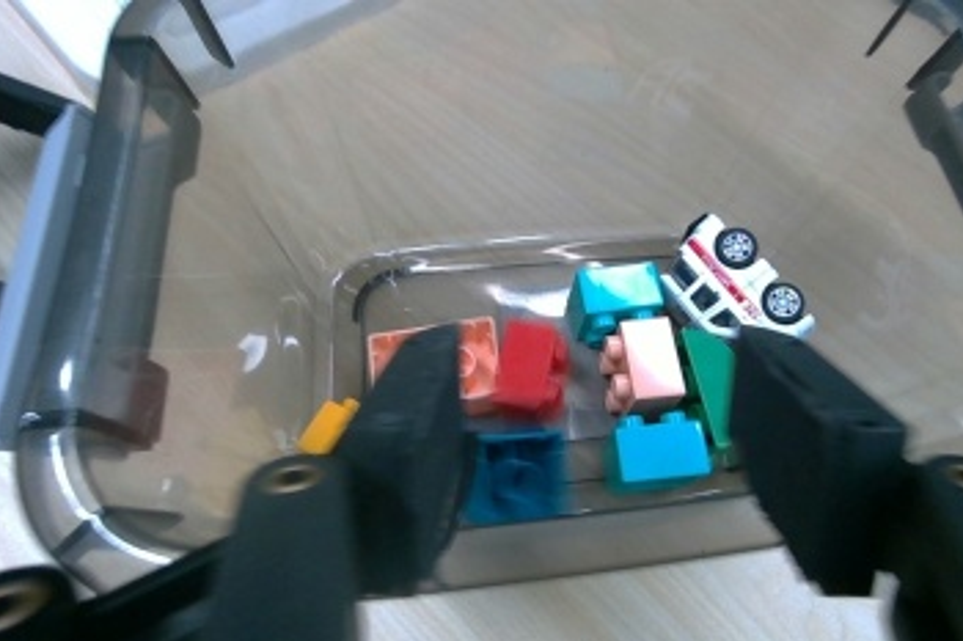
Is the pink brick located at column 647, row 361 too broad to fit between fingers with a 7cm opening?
no
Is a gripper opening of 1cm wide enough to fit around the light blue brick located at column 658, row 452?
no
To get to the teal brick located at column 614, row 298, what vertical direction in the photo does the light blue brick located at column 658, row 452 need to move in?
up
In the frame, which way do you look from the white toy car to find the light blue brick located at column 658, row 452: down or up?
down
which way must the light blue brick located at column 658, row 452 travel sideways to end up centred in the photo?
left
